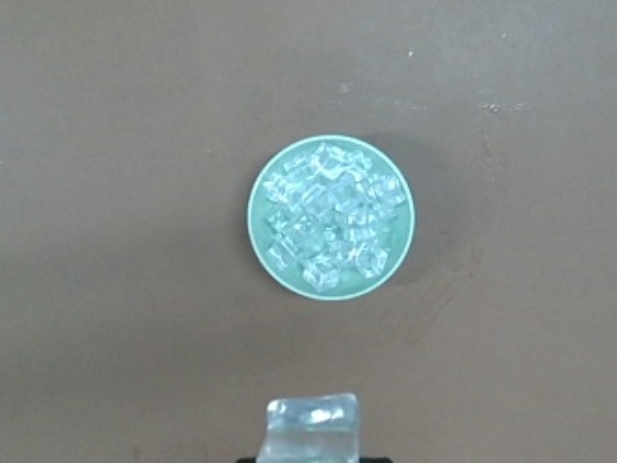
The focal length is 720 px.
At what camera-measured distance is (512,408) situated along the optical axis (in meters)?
0.644

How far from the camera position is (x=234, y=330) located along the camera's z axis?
2.144 feet

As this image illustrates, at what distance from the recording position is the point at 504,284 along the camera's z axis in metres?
0.625

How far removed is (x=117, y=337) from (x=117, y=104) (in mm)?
209

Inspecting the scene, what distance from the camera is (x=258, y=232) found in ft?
1.935

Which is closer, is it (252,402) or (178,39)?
(178,39)

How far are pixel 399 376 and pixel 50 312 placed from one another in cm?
32.1

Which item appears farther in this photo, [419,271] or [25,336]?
[25,336]

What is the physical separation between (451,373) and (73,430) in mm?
356

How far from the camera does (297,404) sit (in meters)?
0.162

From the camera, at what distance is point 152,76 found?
622mm

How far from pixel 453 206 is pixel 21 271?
39.0 centimetres

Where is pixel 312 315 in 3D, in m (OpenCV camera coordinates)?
(0.004, 0.076, 0.645)

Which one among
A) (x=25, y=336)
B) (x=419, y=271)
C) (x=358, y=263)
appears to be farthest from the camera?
(x=25, y=336)

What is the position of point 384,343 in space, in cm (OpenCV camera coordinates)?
(6.9, 10.1, 64.4)

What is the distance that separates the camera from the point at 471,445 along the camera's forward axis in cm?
65.3

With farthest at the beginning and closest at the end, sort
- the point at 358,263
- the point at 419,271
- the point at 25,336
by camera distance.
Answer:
the point at 25,336
the point at 419,271
the point at 358,263

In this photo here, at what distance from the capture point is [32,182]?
0.647 m

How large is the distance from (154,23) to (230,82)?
0.263 ft

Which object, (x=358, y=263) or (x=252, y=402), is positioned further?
(x=252, y=402)

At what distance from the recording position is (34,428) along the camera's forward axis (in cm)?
68.7

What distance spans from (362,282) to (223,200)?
144 mm

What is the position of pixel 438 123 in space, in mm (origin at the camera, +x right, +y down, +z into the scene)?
(111, -92, 607)
